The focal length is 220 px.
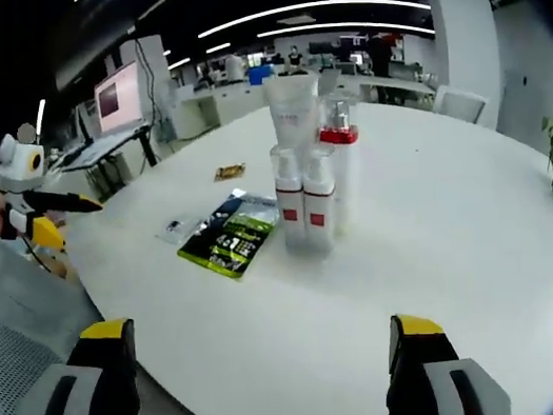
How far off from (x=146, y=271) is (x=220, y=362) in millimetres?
179

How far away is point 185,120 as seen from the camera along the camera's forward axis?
11.197ft

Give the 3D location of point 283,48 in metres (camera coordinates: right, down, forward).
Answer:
(0.268, -4.205, 4.826)

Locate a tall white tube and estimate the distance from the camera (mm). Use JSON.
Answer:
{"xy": [291, 109], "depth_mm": 220}

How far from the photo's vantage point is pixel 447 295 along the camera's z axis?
6.77 inches

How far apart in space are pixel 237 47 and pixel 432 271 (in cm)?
627.4

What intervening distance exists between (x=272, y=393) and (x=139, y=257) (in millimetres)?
275

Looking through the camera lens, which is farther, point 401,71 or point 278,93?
point 401,71

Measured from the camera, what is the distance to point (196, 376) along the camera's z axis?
14.9 cm

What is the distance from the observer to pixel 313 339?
0.171 meters

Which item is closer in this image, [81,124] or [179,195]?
[179,195]

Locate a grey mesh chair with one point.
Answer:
(8, 358)

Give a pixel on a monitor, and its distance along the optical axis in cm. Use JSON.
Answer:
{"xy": [117, 97], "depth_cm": 59.7}

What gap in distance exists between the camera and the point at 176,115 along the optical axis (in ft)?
10.808

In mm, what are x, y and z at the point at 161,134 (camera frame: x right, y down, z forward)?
(-2156, -1438, 3703)

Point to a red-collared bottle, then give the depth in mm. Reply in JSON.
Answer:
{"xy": [339, 169], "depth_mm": 223}

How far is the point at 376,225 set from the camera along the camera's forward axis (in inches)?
10.88

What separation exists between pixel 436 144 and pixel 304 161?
511 mm

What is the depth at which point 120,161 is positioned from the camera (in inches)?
67.33

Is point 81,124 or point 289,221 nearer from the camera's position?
point 289,221

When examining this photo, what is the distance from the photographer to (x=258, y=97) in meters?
2.513
